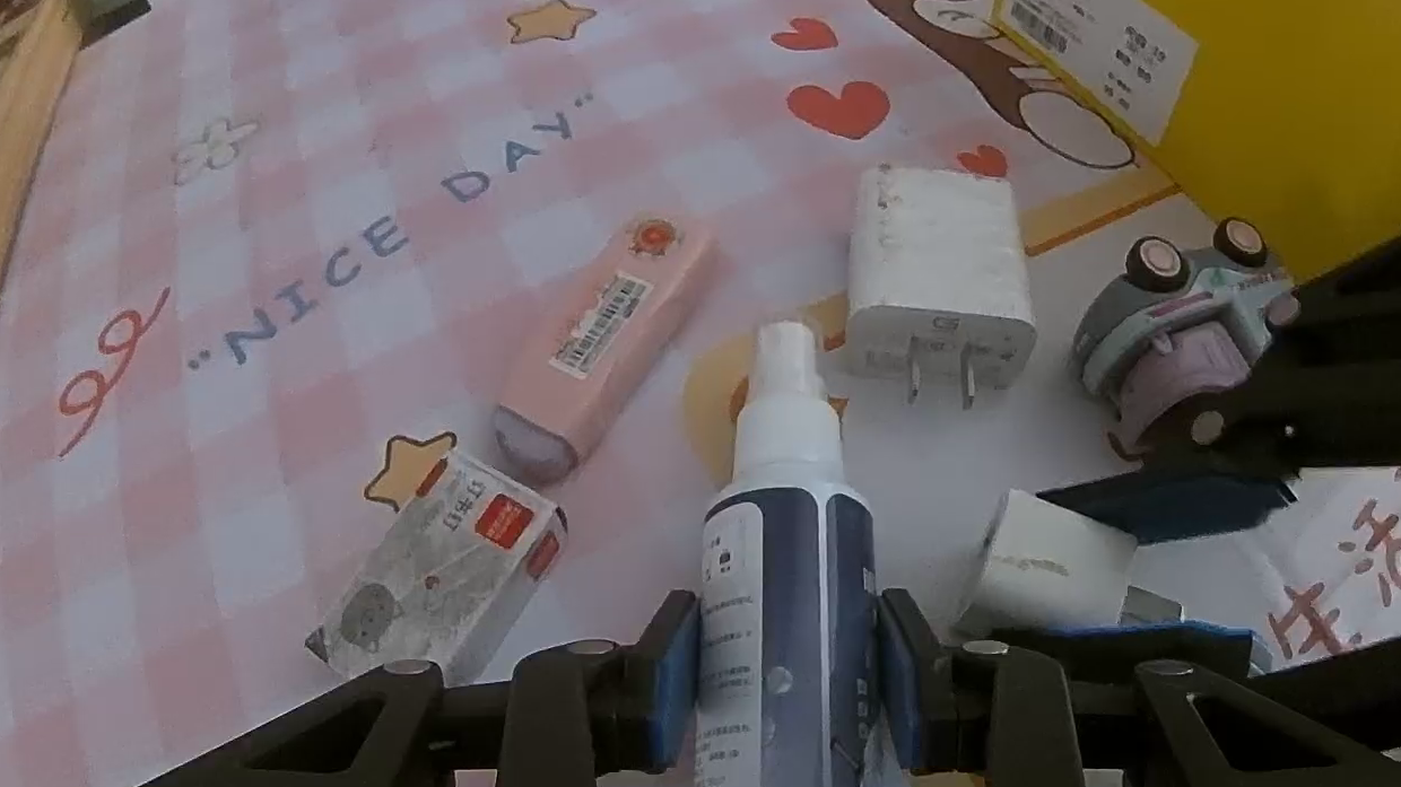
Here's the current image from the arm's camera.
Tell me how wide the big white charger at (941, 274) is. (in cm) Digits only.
4.3
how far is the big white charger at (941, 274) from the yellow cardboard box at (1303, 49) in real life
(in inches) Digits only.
5.0
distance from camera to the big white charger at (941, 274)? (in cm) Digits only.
19.1
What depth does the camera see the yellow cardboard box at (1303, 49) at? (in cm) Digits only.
18.9
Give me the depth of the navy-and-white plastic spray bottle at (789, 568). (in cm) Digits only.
13.7
